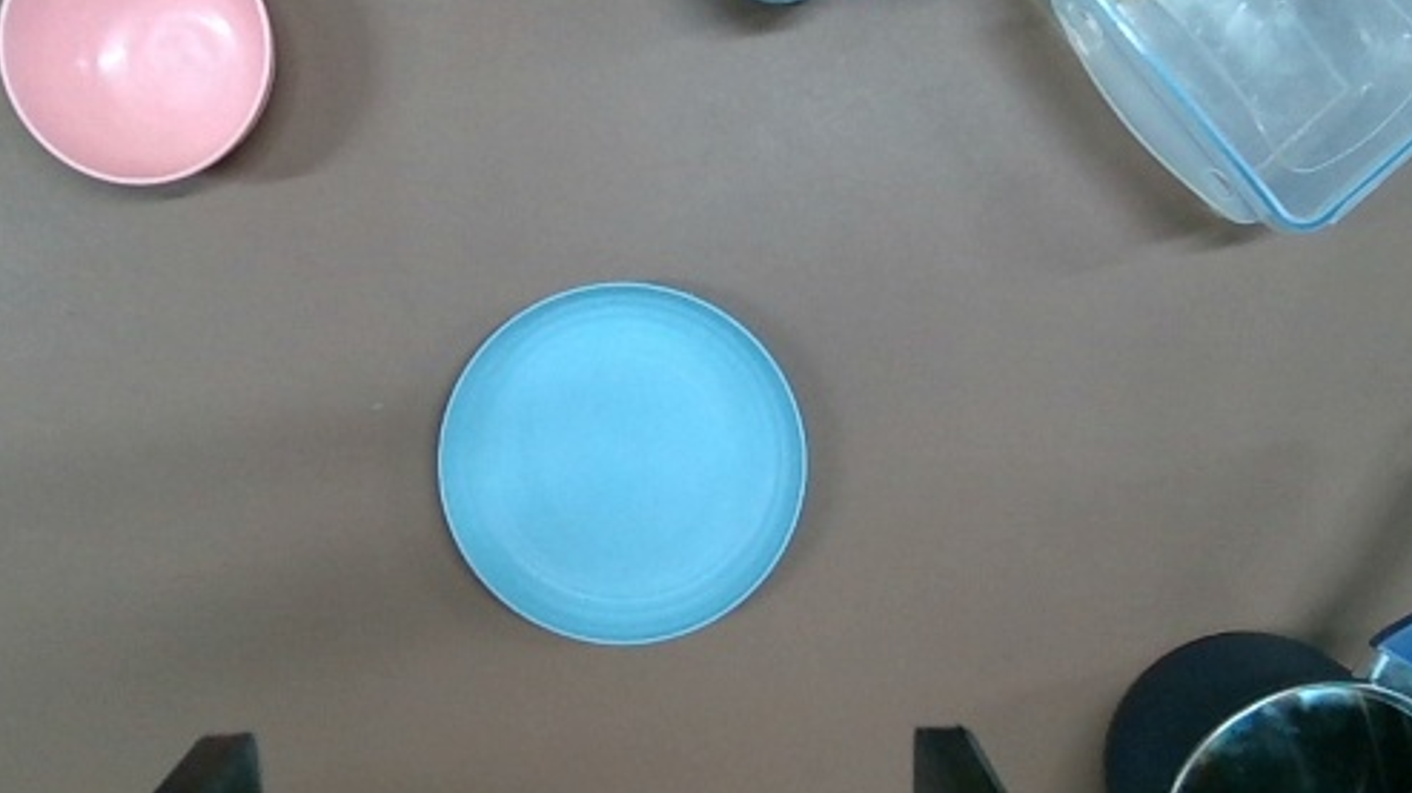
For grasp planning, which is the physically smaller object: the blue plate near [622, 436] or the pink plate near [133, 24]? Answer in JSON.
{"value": "pink plate"}
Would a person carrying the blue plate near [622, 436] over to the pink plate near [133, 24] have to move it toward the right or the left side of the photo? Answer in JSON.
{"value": "left"}
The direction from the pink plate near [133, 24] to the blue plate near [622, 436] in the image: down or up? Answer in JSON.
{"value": "down"}
